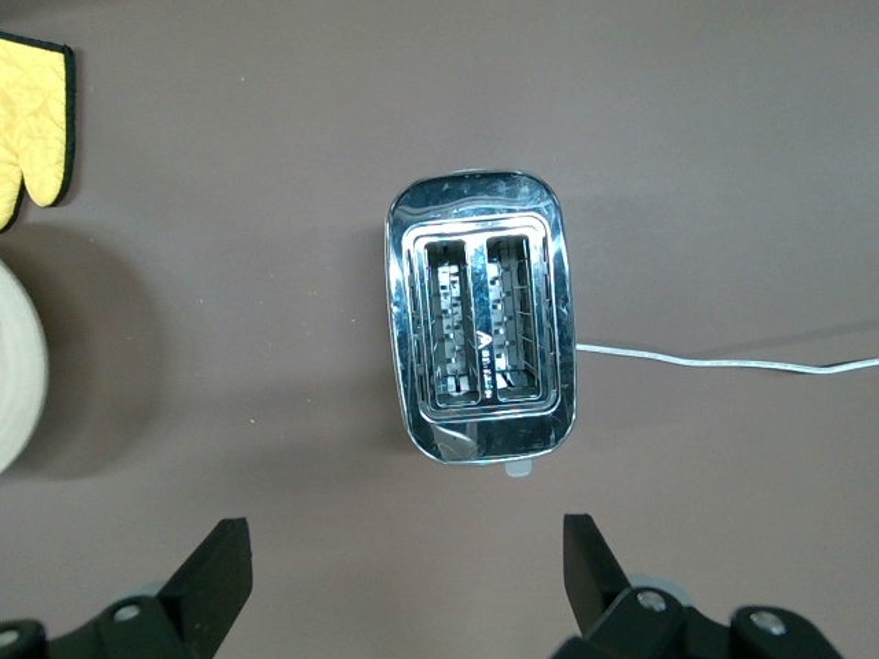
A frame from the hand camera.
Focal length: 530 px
Getting the TCP in line with the toaster at (481, 334) takes 1.8 inches to the right and 0.9 inches up.
The distance from the camera to the toaster at (481, 334) is 17.7 inches.
